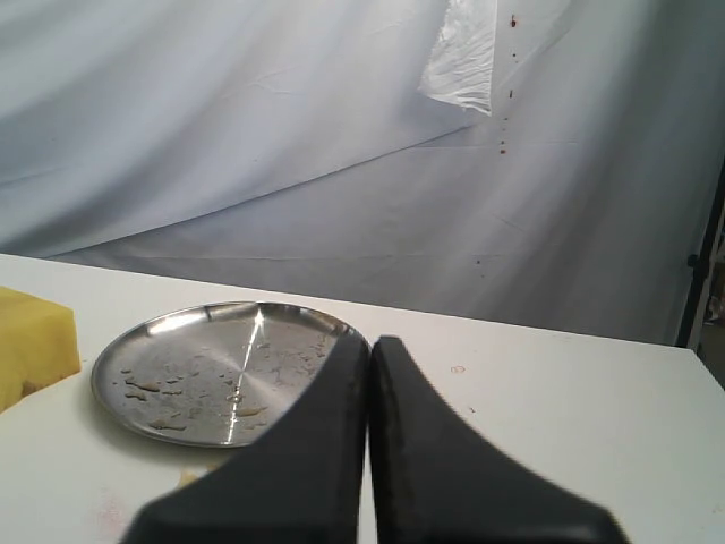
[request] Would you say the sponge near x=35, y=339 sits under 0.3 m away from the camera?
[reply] No
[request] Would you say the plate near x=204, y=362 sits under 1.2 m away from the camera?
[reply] Yes
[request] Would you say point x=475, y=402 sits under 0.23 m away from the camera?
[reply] No
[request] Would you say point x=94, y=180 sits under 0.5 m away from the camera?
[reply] No
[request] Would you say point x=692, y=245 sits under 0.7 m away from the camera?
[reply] No
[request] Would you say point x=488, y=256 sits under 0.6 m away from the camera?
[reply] No
